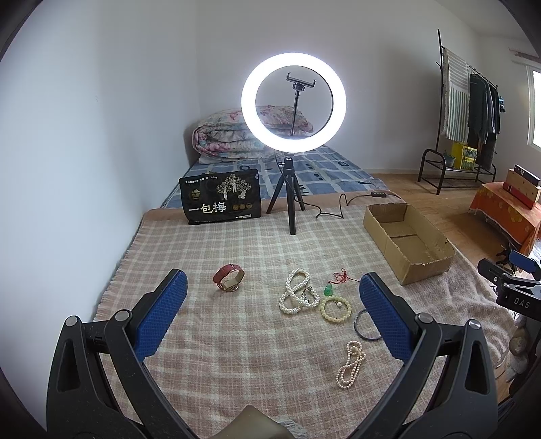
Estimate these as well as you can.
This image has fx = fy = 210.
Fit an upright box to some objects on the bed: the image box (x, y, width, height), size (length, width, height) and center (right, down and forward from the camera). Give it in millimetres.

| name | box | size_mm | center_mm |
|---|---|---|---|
| red wristwatch | [213, 264, 32, 28] | [60, 17, 49] | [-82, 117, 397] |

